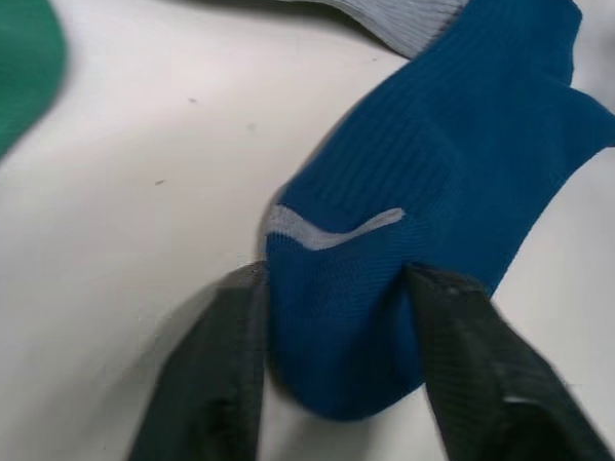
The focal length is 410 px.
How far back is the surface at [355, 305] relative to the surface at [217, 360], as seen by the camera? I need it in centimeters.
around 3.1 cm
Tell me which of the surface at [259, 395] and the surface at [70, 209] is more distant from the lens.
the surface at [70, 209]
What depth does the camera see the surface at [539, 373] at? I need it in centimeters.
around 6.1 cm
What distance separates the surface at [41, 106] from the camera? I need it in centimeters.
around 9.5 cm
